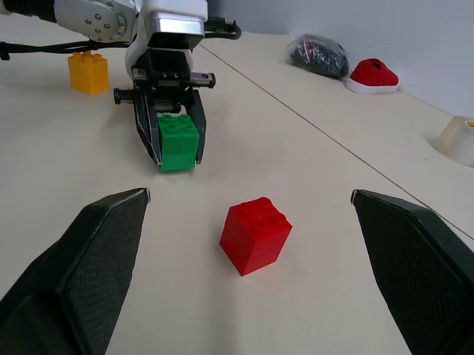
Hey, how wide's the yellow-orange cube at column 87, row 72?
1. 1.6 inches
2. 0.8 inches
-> 1
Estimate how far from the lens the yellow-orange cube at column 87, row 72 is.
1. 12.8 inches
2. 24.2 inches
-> 1
